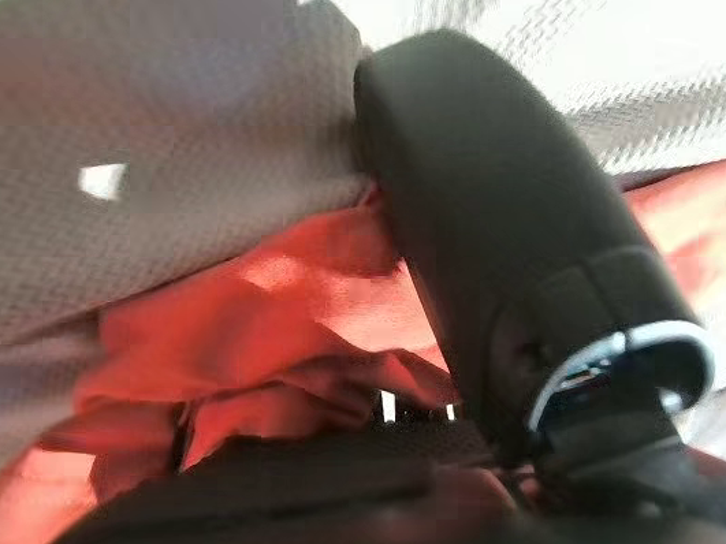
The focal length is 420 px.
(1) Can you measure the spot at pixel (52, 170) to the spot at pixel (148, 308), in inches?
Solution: Approx. 1 in.
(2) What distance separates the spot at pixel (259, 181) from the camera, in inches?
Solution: Approx. 3 in.
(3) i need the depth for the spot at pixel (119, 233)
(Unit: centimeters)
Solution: Approx. 8 cm.
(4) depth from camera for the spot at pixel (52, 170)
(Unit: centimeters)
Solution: Approx. 8 cm.
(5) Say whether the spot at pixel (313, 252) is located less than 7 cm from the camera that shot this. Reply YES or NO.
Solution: NO.
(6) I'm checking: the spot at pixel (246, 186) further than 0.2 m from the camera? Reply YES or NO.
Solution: NO.
